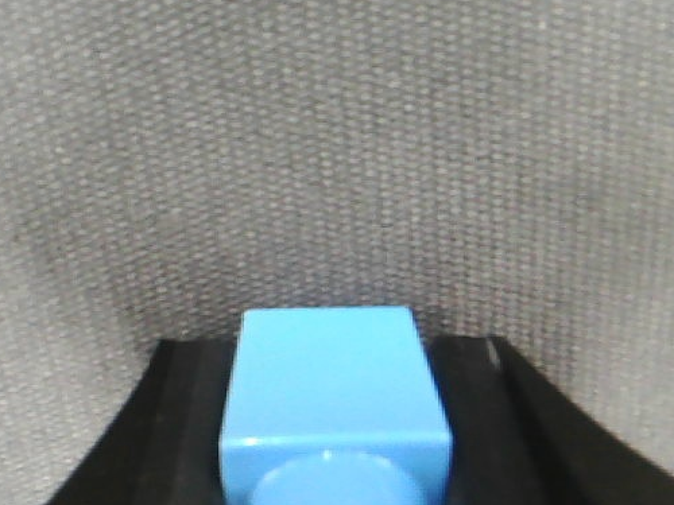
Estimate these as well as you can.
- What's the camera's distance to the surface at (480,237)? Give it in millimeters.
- 116 mm
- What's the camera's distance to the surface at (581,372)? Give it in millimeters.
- 127 mm
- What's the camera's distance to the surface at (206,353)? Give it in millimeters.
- 103 mm
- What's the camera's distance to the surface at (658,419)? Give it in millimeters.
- 131 mm
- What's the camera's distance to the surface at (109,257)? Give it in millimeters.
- 115 mm
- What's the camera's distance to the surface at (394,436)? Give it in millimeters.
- 82 mm
